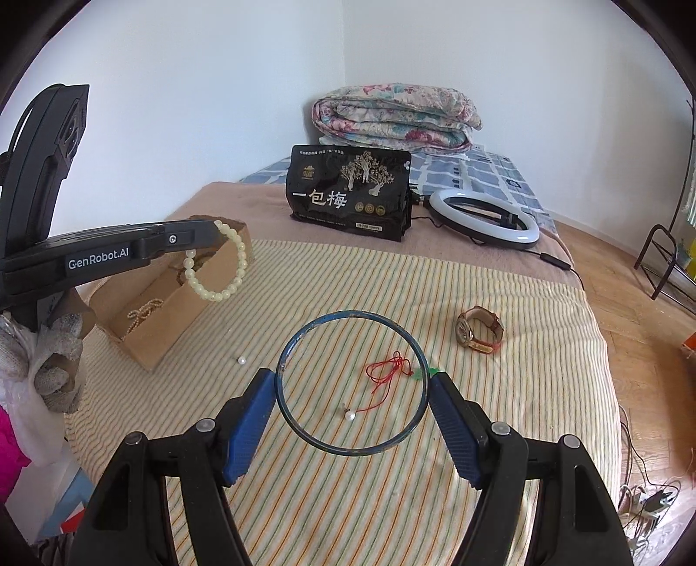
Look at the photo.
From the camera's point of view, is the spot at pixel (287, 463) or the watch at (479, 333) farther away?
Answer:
the watch at (479, 333)
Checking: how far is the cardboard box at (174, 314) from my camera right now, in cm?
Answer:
about 27.8 centimetres
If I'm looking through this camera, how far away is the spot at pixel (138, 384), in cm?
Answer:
about 24.5 centimetres
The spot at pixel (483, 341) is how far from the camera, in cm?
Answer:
about 26.5 centimetres
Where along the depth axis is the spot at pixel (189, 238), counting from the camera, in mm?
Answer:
about 141 millimetres
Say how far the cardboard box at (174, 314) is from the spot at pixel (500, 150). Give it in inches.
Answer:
about 67.1 inches
